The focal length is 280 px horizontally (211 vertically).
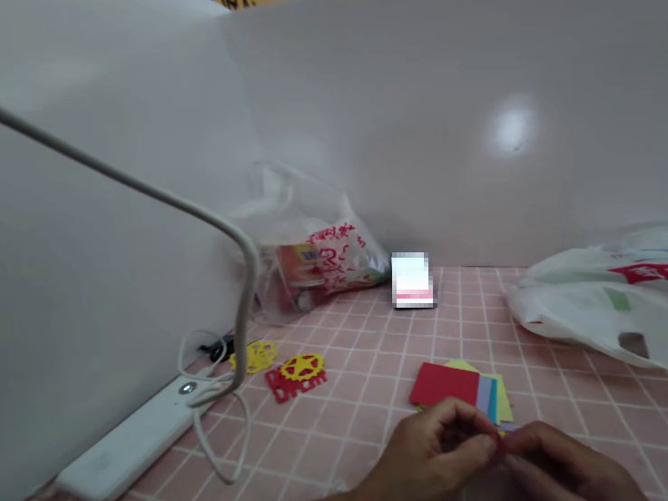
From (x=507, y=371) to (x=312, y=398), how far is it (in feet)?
0.829

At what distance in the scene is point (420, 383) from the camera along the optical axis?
1.059 feet

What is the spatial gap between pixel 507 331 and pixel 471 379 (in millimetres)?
134

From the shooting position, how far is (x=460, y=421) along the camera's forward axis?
0.223m

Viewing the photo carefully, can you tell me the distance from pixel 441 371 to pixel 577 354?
18.9 centimetres

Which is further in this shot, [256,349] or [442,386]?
[256,349]

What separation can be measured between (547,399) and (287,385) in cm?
32.1

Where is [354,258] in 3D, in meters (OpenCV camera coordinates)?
(0.038, 0.019, 0.491)

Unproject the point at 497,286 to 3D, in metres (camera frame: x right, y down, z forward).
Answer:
(0.320, 0.093, 0.508)

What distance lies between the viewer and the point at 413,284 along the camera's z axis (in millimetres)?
535

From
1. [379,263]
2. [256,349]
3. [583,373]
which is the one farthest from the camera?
[379,263]

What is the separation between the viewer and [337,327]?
0.480 m

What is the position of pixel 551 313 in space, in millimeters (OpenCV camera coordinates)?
(258, 99, 295)

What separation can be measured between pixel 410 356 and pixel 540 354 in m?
0.177

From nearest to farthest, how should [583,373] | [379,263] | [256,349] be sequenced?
[583,373] → [256,349] → [379,263]

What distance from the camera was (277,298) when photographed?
0.521 m

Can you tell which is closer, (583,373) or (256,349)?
(583,373)

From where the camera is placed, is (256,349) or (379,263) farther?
(379,263)

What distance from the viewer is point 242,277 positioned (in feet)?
1.711

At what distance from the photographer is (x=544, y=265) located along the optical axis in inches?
17.75

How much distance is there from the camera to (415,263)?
0.560 meters

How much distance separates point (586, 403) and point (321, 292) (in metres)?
0.422

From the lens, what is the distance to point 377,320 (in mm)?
476
